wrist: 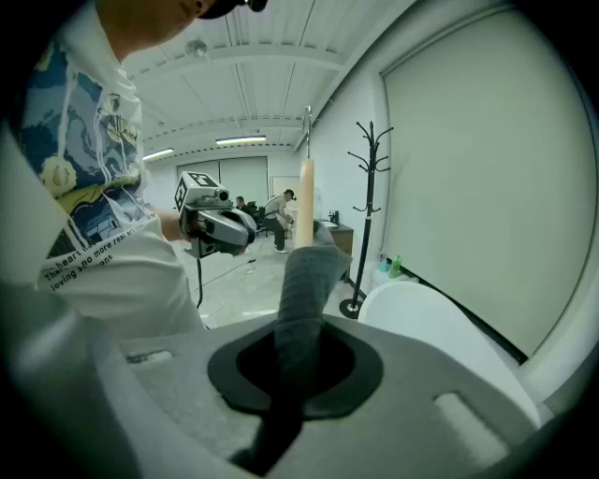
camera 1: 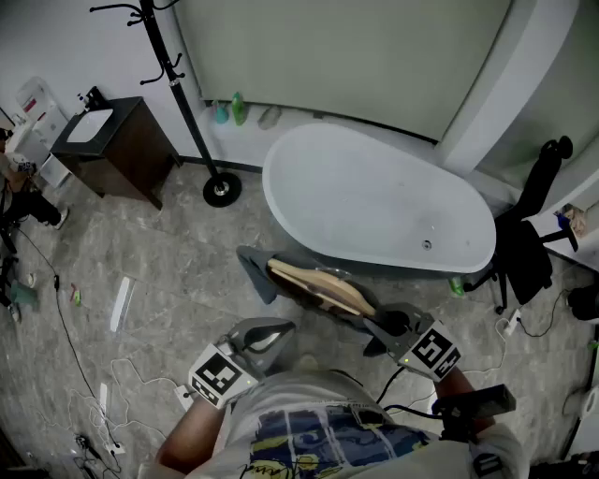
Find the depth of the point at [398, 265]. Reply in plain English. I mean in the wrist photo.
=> Estimated at 1.10 metres.
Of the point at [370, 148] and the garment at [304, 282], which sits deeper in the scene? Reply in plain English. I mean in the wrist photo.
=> That's the point at [370, 148].
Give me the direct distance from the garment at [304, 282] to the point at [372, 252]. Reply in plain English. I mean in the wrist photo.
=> Somewhere around 1.51 metres.
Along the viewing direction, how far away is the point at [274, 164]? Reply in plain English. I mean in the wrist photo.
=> It's about 4.35 metres away.
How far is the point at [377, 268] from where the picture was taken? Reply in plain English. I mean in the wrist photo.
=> Maybe 1.35 metres.
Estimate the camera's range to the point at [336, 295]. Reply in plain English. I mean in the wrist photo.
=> Estimated at 1.63 metres.
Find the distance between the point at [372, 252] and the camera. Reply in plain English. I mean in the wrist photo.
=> Looks like 1.39 metres.
